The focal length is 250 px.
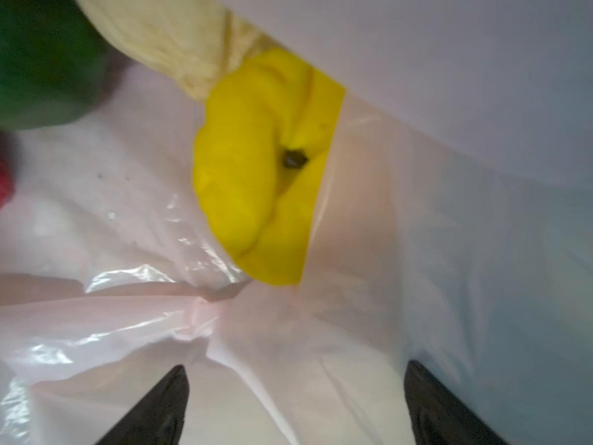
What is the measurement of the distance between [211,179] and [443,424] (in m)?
0.100

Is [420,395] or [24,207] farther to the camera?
[24,207]

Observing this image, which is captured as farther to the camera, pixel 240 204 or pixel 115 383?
pixel 115 383

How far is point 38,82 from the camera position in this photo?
0.282 feet

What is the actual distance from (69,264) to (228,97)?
4.69 inches

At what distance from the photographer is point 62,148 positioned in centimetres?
12.2

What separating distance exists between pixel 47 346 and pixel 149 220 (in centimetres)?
8.2

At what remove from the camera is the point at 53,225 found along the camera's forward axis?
125mm

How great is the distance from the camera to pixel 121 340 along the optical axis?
12.8cm

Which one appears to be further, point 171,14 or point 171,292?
point 171,292

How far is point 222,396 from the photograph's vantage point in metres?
0.132

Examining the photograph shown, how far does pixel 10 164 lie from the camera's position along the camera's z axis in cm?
12.0

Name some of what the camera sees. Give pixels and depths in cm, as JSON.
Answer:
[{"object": "plastic bag", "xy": [123, 328], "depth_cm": 12.7}, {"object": "dark green fruit", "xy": [8, 58], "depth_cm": 7.8}, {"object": "yellow fruit", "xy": [259, 166], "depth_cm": 9.0}, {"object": "cream-white fruit", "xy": [178, 49], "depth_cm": 8.2}]

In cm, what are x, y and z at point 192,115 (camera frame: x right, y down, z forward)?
(-5.1, -4.8, 12.2)

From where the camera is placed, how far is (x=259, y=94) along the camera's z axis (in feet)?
0.288

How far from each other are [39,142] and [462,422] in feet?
0.648

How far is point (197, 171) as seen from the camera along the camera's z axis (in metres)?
0.094

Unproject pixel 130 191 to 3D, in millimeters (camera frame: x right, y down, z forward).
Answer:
(-83, -14, 125)
